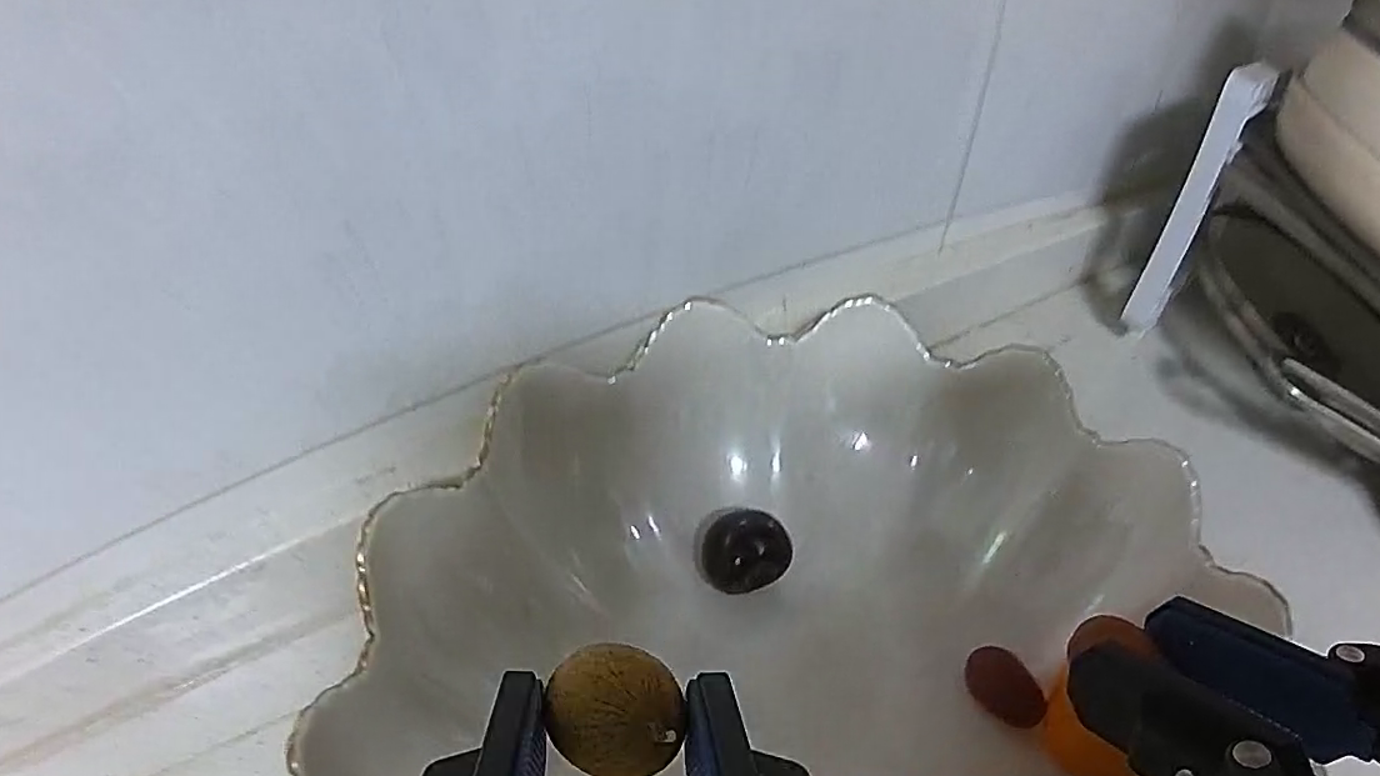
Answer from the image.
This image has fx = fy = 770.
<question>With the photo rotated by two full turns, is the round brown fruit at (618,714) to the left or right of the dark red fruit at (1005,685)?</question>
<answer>left</answer>
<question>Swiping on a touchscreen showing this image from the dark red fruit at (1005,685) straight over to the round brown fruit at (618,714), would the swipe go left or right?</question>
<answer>left</answer>
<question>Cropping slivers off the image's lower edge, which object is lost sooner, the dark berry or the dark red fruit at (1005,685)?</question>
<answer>the dark red fruit</answer>
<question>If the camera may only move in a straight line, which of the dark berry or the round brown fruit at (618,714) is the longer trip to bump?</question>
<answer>the dark berry</answer>
